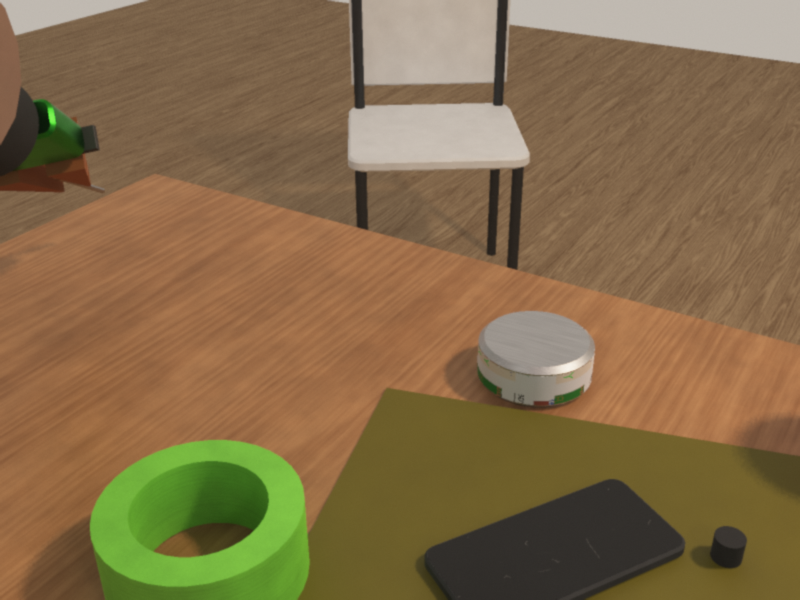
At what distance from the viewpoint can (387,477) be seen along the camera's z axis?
600 mm

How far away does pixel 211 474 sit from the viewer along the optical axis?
54.6 cm

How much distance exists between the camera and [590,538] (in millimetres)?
540

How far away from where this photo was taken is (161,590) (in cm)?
46.1

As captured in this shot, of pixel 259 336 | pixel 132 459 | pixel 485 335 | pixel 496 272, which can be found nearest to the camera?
pixel 132 459

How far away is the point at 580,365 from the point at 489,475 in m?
0.112

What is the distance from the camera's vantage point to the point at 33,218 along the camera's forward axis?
3.032 m

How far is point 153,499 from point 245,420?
5.14 inches

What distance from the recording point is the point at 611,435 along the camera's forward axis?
0.636m

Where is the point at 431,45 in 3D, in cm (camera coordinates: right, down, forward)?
(8.4, -67.6, 246.9)

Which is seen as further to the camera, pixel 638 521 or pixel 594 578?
pixel 638 521

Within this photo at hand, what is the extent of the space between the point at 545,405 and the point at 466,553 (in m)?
0.162

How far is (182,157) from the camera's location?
11.463 feet

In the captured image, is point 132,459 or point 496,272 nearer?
point 132,459

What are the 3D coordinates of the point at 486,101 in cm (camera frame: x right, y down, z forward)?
(37.6, -86.3, 404.3)

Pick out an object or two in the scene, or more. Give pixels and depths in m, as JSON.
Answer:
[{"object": "cap", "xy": [728, 547], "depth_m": 0.523}]

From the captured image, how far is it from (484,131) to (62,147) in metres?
1.779

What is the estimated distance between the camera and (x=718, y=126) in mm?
3742
